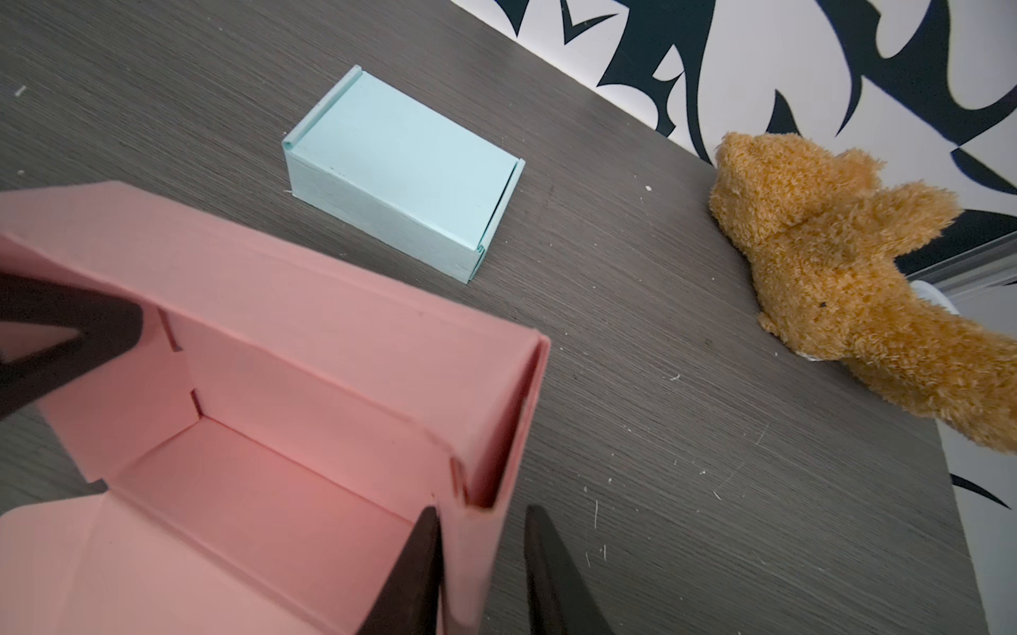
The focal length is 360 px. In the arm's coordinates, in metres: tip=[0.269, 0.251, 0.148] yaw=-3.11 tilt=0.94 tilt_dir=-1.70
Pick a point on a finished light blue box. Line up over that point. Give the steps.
Finished light blue box: at (390, 166)
Going straight down, the gripper lands at: (481, 523)
Offset right in the image ≈ -0.048 m
Offset up in the image ≈ 0.213 m
Image right, in the arm's axes = (cos(yaw), sin(yaw)) = (cos(-3.11), sin(-3.11)) = (-1.000, -0.032)
Image up, in the arm's axes = (-sin(yaw), cos(yaw)) = (0.032, -1.000)
Move = offset right × image right + offset up × image up = -0.048 × (-1.000, -0.032) + 0.213 × (0.032, -1.000) = (0.055, -0.211) m
New position = tip + move = (0.269, 0.251) + (0.055, -0.211) = (0.324, 0.040) m
Distance to move = √(0.055² + (-0.211)²) = 0.218 m
Lined up before the move (within 0.02 m)? 0.218 ≥ 0.02, so no
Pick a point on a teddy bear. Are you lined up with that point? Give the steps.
Teddy bear: at (803, 208)
Going straight down, the gripper lands at: (481, 523)
Offset right in the image ≈ 0.315 m
Offset up in the image ≈ 0.231 m
Image right, in the arm's axes = (cos(yaw), sin(yaw)) = (cos(-3.11), sin(-3.11)) = (-1.000, -0.032)
Image up, in the arm's axes = (-sin(yaw), cos(yaw)) = (0.032, -1.000)
Move = offset right × image right + offset up × image up = 0.315 × (-1.000, -0.032) + 0.231 × (0.032, -1.000) = (-0.308, -0.241) m
New position = tip + move = (0.269, 0.251) + (-0.308, -0.241) = (-0.039, 0.010) m
Distance to move = √((-0.308)² + (-0.241)²) = 0.391 m
Lined up (within 0.02 m)? 0.391 ≥ 0.02, so no
